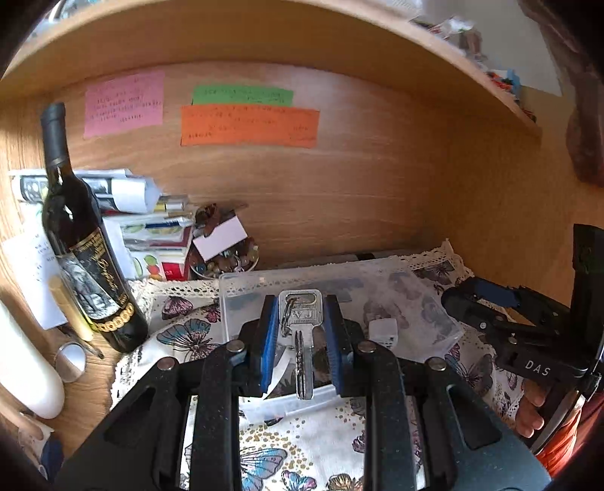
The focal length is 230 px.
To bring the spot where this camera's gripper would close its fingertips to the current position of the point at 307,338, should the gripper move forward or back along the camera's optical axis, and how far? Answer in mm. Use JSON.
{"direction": "back", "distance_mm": 19}

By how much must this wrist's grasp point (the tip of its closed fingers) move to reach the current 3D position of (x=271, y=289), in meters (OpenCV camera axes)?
(-0.046, 0.034, 0.216)

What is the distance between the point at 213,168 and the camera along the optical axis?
31.9 centimetres

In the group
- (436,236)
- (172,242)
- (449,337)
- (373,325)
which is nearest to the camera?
(449,337)

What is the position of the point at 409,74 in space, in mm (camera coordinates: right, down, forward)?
(133, -212, 210)

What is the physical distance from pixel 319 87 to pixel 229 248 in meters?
0.28

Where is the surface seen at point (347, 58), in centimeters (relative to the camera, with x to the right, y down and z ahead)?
(5.0, -20.9, 19.6)

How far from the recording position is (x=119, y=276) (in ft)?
0.63

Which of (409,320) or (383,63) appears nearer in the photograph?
(383,63)

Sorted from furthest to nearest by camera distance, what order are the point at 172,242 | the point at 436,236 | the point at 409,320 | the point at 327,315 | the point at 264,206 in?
the point at 436,236 > the point at 264,206 > the point at 409,320 > the point at 172,242 > the point at 327,315

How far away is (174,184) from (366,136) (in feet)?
1.06

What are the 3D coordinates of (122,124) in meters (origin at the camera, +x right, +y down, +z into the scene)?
(-0.264, -0.175, 0.228)

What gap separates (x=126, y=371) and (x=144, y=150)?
0.30 meters

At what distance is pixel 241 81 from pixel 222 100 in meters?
0.04

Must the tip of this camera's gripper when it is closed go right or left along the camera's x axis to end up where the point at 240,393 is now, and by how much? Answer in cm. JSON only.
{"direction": "left", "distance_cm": 2.1}

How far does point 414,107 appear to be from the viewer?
343 millimetres

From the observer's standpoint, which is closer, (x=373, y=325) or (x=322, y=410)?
(x=322, y=410)

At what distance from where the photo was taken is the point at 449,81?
17.8 cm

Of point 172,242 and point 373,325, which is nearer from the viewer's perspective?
point 172,242

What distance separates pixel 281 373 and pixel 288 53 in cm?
35.7

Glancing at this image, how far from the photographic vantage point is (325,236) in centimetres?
44.5

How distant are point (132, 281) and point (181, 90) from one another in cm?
26.4

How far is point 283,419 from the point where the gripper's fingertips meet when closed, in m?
0.15

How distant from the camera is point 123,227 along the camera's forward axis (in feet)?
0.66

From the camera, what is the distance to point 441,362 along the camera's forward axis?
0.06 metres

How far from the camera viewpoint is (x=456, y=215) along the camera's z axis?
0.42 m

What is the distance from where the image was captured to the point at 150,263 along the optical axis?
24.3cm
